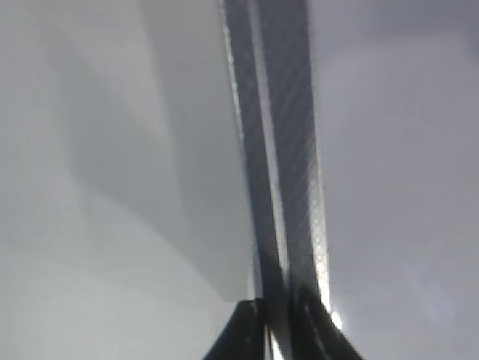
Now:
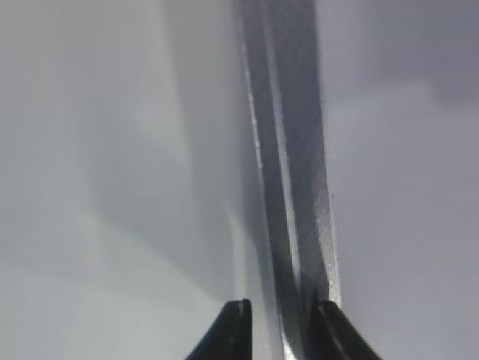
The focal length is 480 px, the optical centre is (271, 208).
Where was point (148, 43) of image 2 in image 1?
out of view
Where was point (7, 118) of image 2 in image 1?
out of view
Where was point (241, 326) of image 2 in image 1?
on the gripper
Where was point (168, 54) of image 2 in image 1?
out of view
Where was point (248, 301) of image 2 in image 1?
on the gripper
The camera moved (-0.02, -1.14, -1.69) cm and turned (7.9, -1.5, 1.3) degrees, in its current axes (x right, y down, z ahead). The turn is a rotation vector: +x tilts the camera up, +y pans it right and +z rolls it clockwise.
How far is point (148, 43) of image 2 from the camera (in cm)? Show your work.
Match in image 1: out of view, so can't triangulate
Depth ≈ 10.5 cm
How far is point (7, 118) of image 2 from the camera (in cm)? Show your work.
Match in image 1: out of view, so can't triangulate
Depth ≈ 10.7 cm
